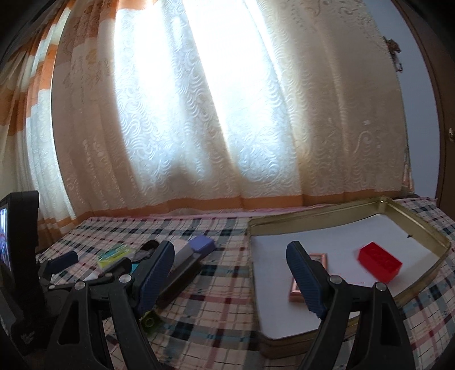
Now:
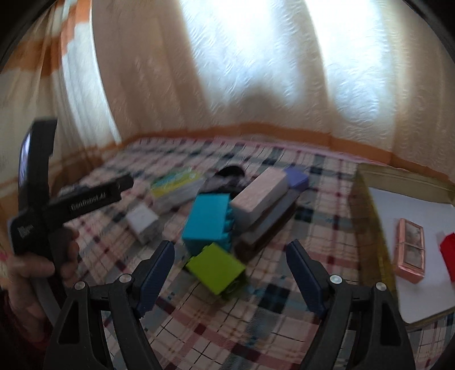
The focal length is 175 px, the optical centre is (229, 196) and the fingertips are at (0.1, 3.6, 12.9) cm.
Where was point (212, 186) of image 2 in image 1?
[139, 257]
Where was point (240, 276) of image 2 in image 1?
[152, 315]
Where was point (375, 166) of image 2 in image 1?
[266, 217]
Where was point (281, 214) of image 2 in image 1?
[183, 272]
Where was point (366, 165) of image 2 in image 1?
[258, 218]
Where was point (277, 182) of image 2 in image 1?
[180, 249]
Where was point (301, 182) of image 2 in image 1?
[206, 245]
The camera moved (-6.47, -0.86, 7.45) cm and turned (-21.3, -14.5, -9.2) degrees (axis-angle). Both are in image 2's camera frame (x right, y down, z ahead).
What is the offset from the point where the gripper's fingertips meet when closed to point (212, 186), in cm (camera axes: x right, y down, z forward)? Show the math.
In image 1: (139, 257)
Lens distortion: too large to triangulate
Estimated depth ≈ 21.7 cm
Right of the camera = (x - centre x) · depth / focal length = (212 - 229) · 21.7 / 175 = -2.1 cm
Down from the camera = (y - centre y) · depth / focal length = (186 - 196) · 21.7 / 175 = -1.2 cm
From the fingertips = (right, down, depth) - fingertips = (-2.1, -1.2, 21.7) - (0.1, 3.6, 12.9) = (-2.2, -4.8, 8.8) cm
Is that point where the fingertips would close? no
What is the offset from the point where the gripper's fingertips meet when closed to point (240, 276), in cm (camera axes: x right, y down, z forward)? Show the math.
In image 1: (152, 315)
Lens distortion: too large to triangulate
Estimated depth ≈ 12.6 cm
Right of the camera ≈ 0.9 cm
Down from the camera ≈ 6.3 cm
From the fingertips = (right, down, depth) - fingertips = (0.9, 6.3, 12.6) - (0.1, 3.6, 12.9) = (0.8, 2.7, -0.3) cm
Is that point where the fingertips would close? no
